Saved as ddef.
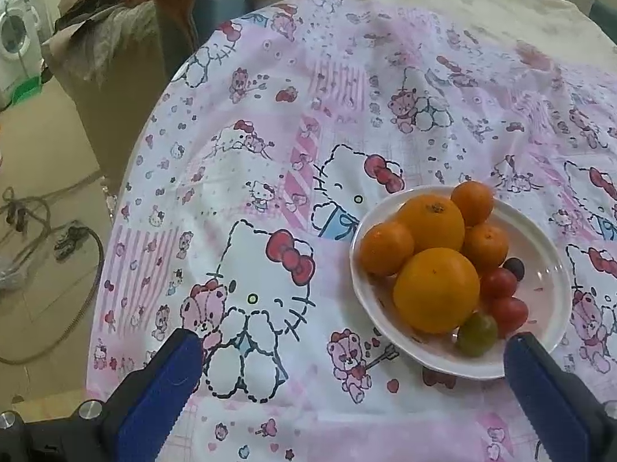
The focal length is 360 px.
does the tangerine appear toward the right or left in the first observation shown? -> right
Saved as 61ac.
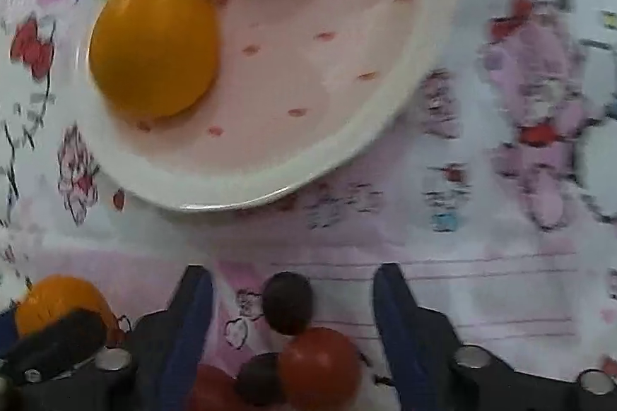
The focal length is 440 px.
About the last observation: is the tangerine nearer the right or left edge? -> left
